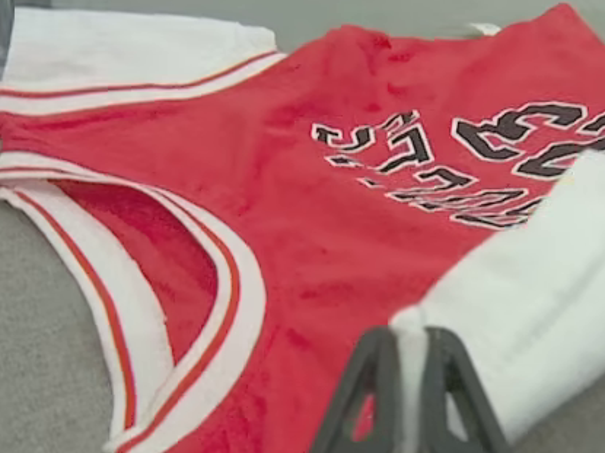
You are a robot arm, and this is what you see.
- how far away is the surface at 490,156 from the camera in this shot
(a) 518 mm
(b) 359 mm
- (b) 359 mm
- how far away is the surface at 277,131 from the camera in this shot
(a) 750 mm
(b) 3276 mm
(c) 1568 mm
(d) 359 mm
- (d) 359 mm
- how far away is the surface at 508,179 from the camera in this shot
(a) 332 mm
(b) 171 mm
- (a) 332 mm
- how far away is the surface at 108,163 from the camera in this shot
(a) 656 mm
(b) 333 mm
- (b) 333 mm
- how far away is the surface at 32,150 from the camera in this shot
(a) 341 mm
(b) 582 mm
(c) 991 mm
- (a) 341 mm
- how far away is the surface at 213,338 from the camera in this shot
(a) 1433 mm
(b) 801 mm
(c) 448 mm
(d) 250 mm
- (d) 250 mm
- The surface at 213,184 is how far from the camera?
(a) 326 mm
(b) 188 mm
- (a) 326 mm
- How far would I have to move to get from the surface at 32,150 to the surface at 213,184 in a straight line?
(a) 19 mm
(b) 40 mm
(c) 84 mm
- (c) 84 mm
